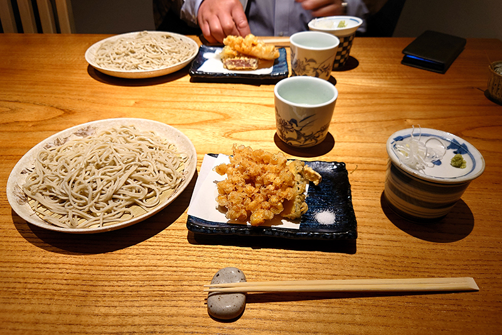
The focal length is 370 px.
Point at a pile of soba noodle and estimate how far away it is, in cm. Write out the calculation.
Position in the image: (103, 178)
Edges: (27, 195), (186, 156)
Size in the image = √((186 - 27)² + (195 - 156)²) = 164 px
Physical size ≈ 16.6 cm
Distance from the camera = focal length × physical size / size in the image = 370 × 16.6 / 164 = 37.5 cm
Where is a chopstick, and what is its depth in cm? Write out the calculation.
Position in the image: (352, 285)
Edges: (206, 286), (475, 285)
Size in the image = √((475 - 206)² + (286 - 285)²) = 269 px
Physical size ≈ 21.6 cm
Distance from the camera = focal length × physical size / size in the image = 370 × 21.6 / 269 = 29.7 cm
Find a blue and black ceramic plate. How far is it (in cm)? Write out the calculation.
Position in the image: (313, 222)
Edges: (189, 229), (351, 202)
Size in the image = √((351 - 189)² + (229 - 202)²) = 164 px
Physical size ≈ 15.1 cm
Distance from the camera = focal length × physical size / size in the image = 370 × 15.1 / 164 = 34.1 cm
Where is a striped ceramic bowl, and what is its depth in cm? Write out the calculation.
Position in the image: (430, 180)
Edges: (389, 206), (470, 144)
Size in the image = √((470 - 389)² + (206 - 144)²) = 102 px
Physical size ≈ 9.1 cm
Distance from the camera = focal length × physical size / size in the image = 370 × 9.1 / 102 = 33.0 cm
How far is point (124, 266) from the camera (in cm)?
32.2
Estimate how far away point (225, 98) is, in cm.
54.9
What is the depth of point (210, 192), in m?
0.363
